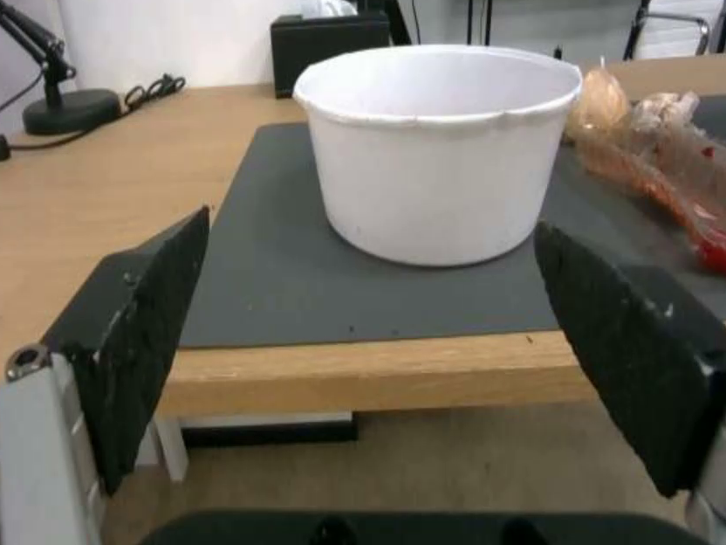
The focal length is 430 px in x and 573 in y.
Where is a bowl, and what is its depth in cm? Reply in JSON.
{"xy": [434, 138], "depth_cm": 26.2}
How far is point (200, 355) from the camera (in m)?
0.263
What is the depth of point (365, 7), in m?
0.921
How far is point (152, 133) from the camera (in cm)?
62.2
